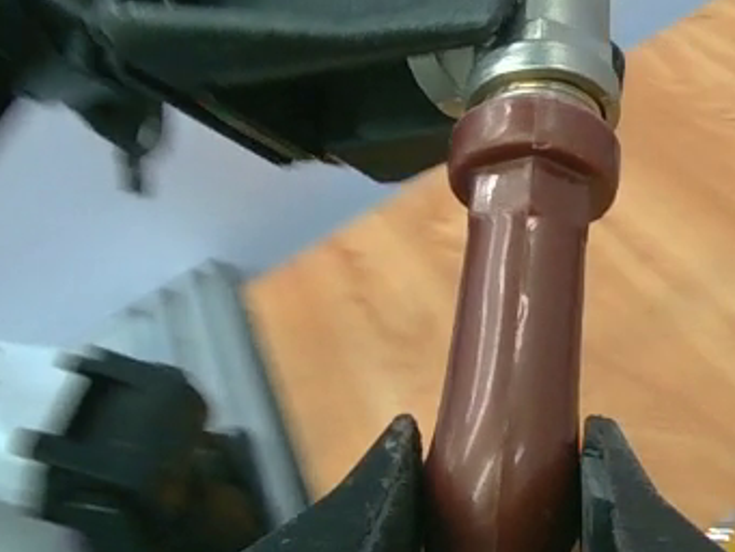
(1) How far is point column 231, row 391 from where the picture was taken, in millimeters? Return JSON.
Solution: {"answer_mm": 672}
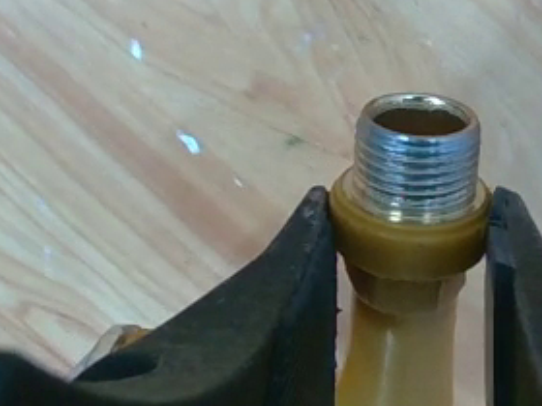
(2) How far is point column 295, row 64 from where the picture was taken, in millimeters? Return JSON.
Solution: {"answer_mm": 208}
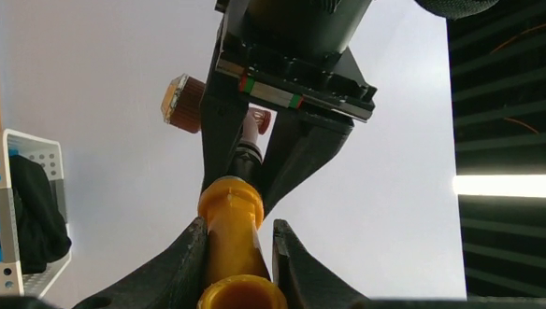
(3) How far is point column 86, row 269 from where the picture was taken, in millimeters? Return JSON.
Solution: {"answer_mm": 702}
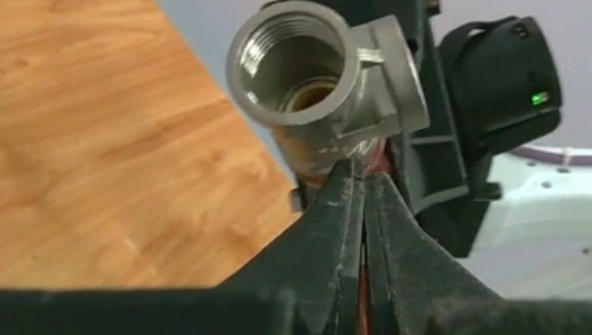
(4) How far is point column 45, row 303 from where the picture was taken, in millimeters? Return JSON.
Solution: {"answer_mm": 37}
